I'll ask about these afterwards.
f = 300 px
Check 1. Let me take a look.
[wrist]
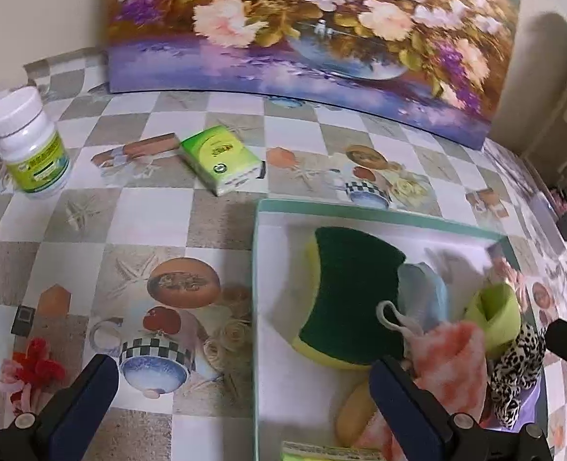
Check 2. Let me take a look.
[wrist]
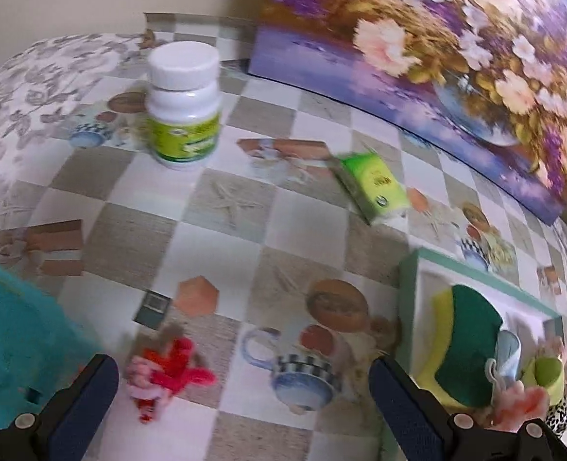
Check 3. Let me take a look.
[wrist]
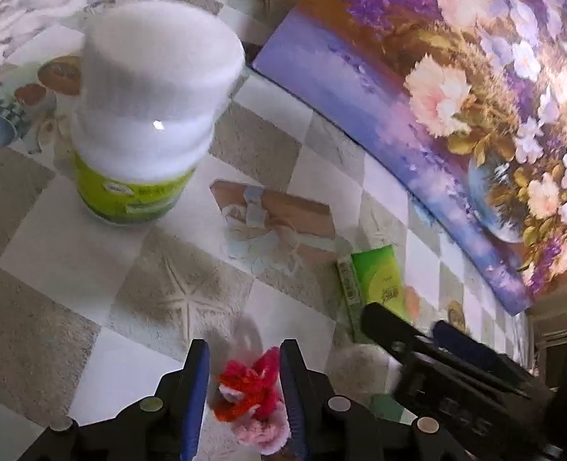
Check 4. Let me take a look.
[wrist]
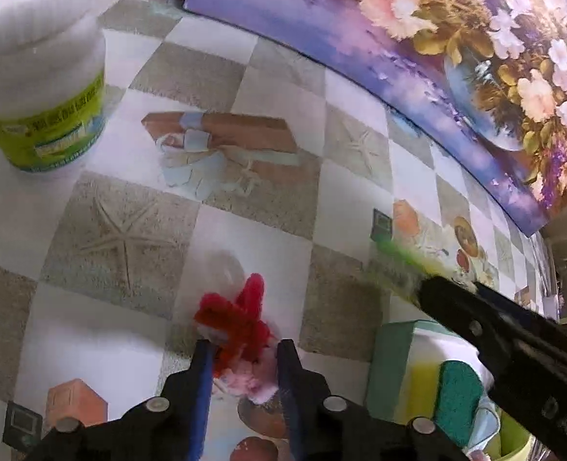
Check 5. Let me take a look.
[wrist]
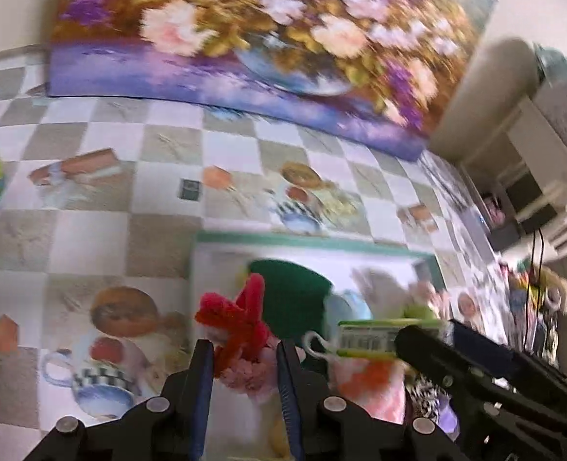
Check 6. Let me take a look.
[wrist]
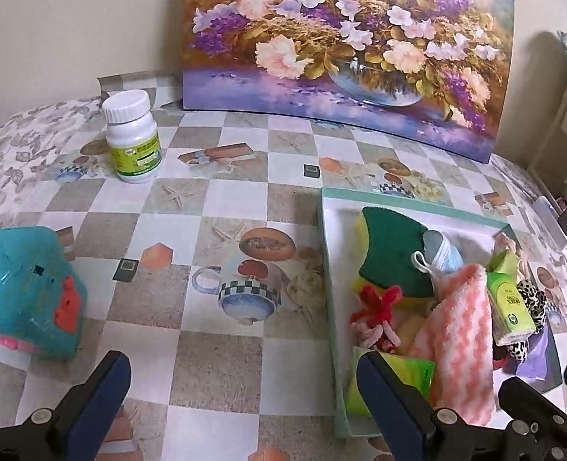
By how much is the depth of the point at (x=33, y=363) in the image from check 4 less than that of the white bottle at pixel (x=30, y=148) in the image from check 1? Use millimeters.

86mm

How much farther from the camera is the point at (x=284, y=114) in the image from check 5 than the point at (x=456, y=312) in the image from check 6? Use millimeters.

199mm

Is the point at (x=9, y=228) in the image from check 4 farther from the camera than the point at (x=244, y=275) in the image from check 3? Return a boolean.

false

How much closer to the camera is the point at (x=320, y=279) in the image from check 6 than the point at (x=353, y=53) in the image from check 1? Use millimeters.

71mm

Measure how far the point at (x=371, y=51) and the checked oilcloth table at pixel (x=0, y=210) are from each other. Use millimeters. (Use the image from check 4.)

299mm

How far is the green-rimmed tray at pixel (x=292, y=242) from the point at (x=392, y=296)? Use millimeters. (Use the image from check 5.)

141mm

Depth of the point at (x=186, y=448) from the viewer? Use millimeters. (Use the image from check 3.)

56mm

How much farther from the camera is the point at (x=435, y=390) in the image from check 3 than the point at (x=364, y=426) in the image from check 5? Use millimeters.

25mm

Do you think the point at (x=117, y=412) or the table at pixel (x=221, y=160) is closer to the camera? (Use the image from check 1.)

the point at (x=117, y=412)

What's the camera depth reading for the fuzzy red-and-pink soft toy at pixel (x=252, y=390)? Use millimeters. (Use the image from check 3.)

125mm

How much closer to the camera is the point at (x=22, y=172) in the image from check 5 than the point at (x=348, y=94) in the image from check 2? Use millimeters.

146mm

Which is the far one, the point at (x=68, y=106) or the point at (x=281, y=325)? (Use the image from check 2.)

the point at (x=68, y=106)

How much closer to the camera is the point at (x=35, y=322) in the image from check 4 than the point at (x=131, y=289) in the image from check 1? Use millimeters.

99mm

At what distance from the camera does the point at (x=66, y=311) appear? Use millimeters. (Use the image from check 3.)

110mm

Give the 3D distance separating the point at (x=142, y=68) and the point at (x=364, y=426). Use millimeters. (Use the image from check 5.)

387mm

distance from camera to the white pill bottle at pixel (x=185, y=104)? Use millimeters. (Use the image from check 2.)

188mm

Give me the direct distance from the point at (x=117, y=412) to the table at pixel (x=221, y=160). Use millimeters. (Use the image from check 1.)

212mm

